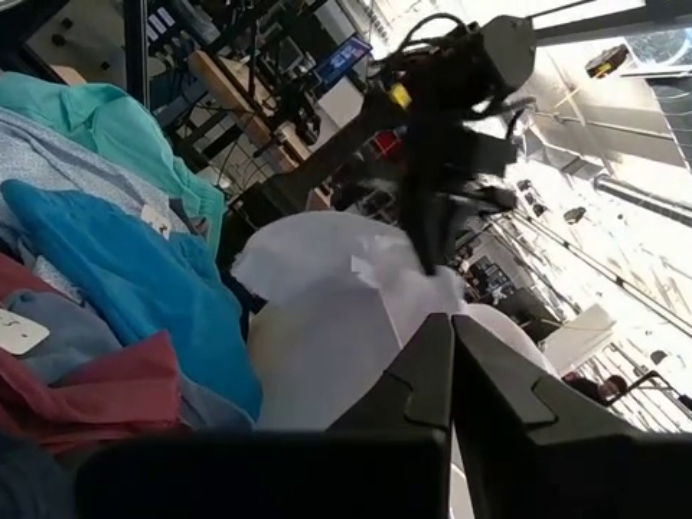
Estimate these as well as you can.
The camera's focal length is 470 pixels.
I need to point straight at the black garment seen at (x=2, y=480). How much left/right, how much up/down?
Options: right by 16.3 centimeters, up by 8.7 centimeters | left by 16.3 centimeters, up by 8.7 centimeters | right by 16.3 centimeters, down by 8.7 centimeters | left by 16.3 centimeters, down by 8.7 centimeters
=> left by 16.3 centimeters, down by 8.7 centimeters
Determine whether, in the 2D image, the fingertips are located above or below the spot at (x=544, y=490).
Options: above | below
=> above
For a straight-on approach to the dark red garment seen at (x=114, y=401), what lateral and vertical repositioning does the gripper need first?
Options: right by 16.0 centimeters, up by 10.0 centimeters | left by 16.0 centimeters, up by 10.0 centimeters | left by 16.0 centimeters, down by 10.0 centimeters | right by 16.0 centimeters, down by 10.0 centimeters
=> left by 16.0 centimeters, down by 10.0 centimeters
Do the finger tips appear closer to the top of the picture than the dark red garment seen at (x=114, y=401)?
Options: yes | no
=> yes
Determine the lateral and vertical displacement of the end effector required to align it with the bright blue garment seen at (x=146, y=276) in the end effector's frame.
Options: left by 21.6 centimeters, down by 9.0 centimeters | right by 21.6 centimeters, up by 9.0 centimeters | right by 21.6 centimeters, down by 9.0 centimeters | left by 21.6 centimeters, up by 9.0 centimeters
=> left by 21.6 centimeters, down by 9.0 centimeters
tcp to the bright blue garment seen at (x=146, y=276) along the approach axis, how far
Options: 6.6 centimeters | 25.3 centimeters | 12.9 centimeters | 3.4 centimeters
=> 25.3 centimeters
